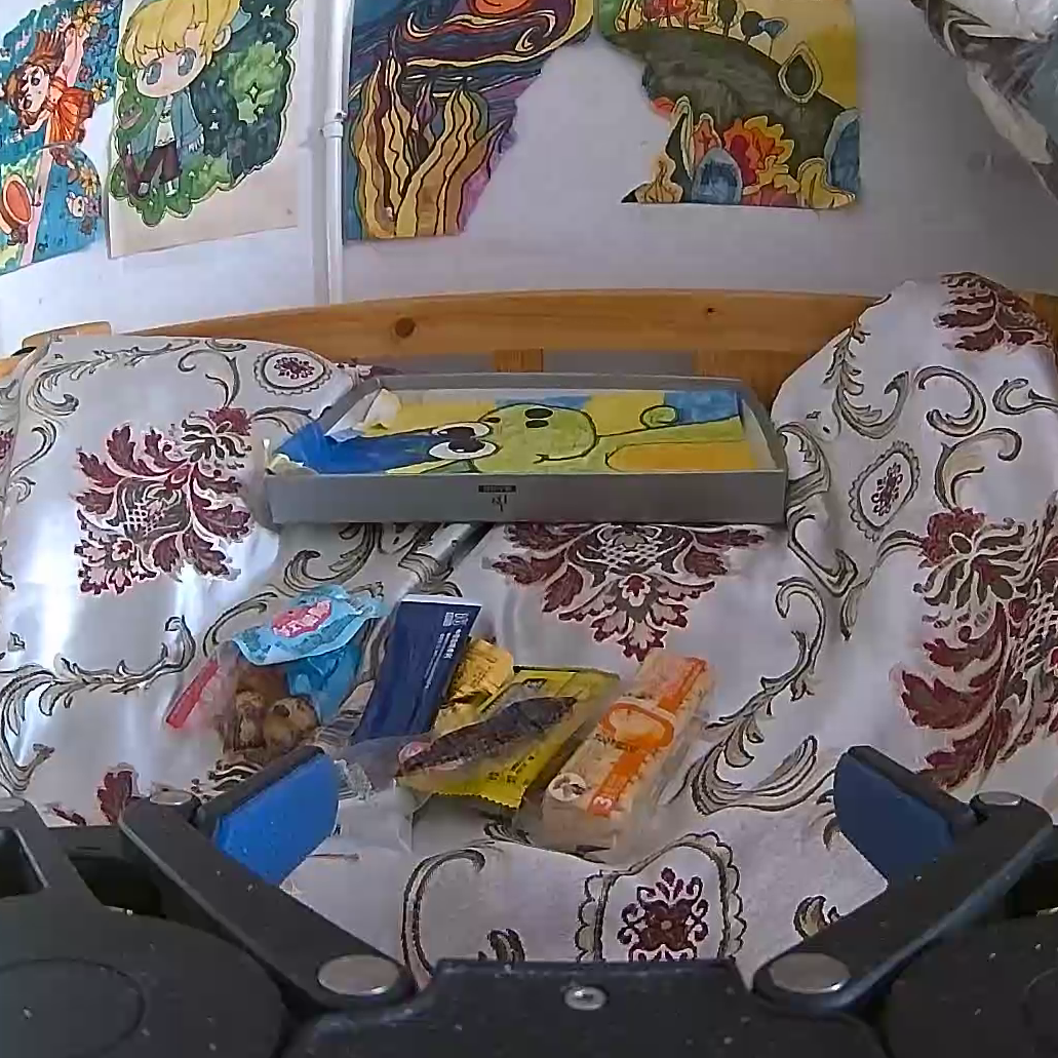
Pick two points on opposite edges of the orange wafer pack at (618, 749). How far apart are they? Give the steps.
True span: about 3.7 cm
Opposite edges: (590, 732), (667, 778)
Apparent span = sqrt((667 - 590)^2 + (778 - 732)^2) = 90 px
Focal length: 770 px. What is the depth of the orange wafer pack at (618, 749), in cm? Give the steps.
Distance = focal length * true span / apparent span = 770 * 3.7 / 90 = 31.7 cm
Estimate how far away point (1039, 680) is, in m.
0.251
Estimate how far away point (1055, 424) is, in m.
0.360
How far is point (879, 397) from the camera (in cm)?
51.1
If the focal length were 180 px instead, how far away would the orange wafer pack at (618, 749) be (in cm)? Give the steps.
Distance = focal length * true span / apparent span = 180 * 3.7 / 90 = 7.4 cm
